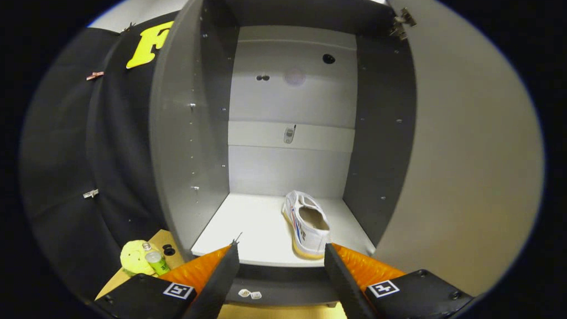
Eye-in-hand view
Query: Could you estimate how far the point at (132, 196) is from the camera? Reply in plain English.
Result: The point at (132, 196) sits 23.2in from the camera.
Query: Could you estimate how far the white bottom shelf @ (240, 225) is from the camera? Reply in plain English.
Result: The white bottom shelf @ (240, 225) sits 13.3in from the camera.
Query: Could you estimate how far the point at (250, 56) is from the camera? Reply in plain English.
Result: The point at (250, 56) sits 16.5in from the camera.
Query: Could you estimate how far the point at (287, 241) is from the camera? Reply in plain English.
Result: The point at (287, 241) sits 11.7in from the camera.
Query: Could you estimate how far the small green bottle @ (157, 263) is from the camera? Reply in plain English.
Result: The small green bottle @ (157, 263) sits 13.2in from the camera.
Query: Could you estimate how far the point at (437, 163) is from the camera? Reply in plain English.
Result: The point at (437, 163) sits 6.2in from the camera.
